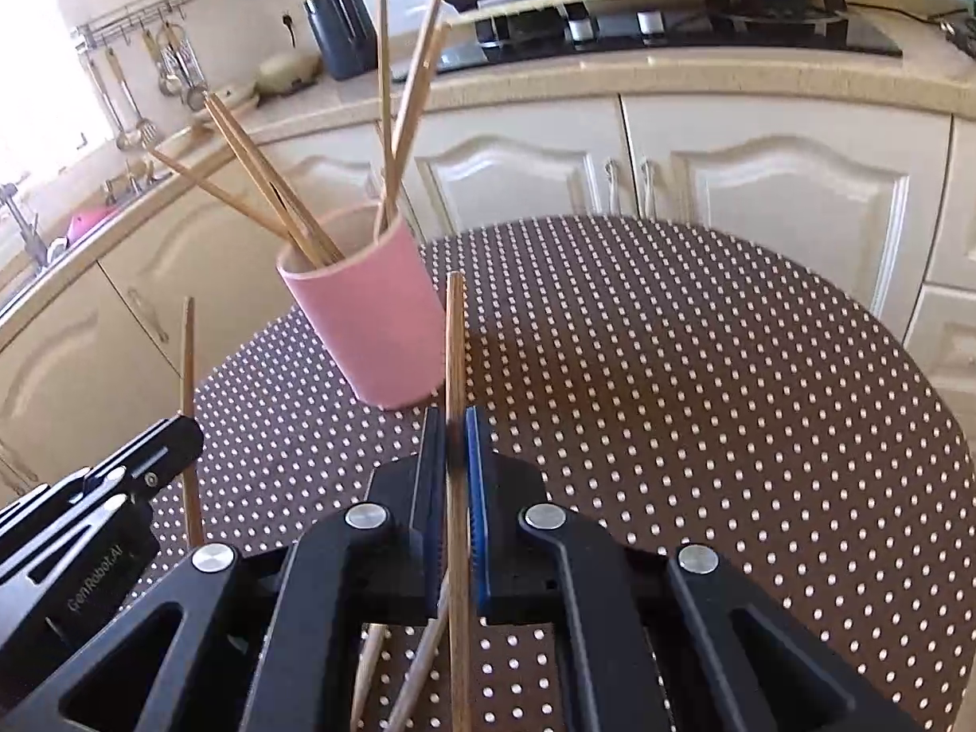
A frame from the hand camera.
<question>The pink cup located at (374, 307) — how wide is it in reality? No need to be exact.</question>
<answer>8 cm.</answer>
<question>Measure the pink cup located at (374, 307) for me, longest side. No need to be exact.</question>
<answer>13 cm.</answer>
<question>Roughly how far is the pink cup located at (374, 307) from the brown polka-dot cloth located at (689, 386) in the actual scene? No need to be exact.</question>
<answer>18 cm.</answer>
